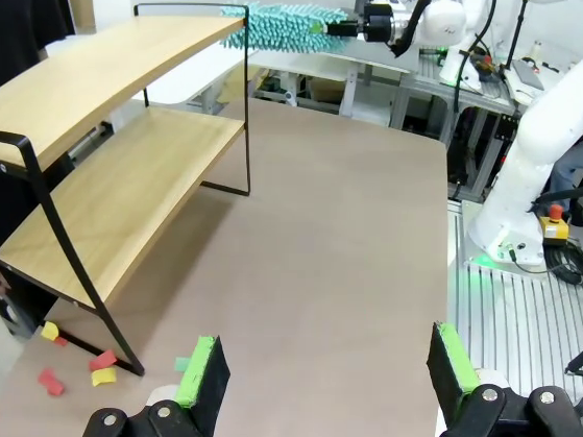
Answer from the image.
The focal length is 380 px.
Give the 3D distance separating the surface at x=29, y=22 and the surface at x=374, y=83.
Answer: about 2209 mm
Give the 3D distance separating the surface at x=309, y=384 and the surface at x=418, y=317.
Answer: about 205 mm
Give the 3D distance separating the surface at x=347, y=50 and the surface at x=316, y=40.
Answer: about 1087 mm
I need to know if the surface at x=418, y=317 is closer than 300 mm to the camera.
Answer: no
